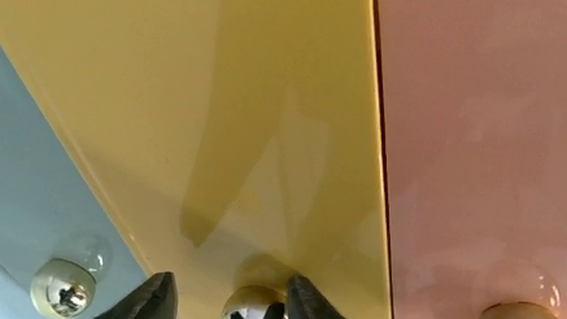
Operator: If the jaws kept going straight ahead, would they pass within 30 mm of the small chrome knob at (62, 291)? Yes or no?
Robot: no
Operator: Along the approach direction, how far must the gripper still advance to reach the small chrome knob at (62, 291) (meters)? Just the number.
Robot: 0.015
